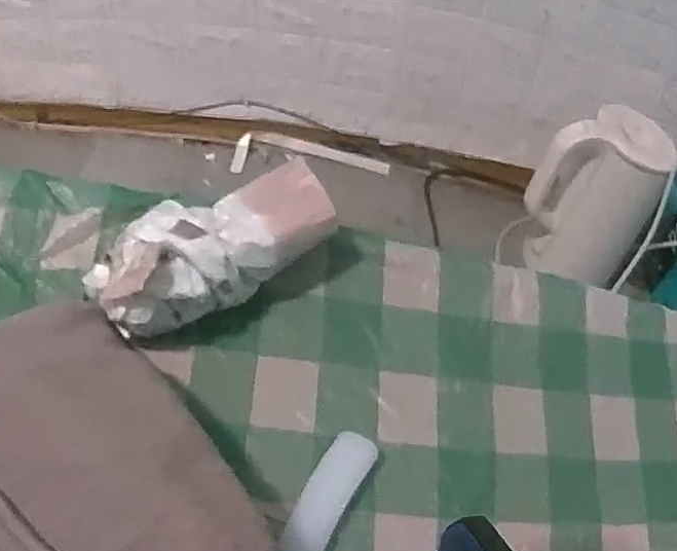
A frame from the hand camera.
> is the green checked tablecloth near [512, 399] behind the white kettle near [604, 204] depth-wise
True or false?
false
> Tell me the distance between the long grey-brown mitt near [101, 481] and the white kettle near [604, 204].
71 cm
> Give me the depth of the long grey-brown mitt near [101, 481].
20 cm
> The small white tube near [332, 502] is less than 10 cm from camera, true? True or false?
false
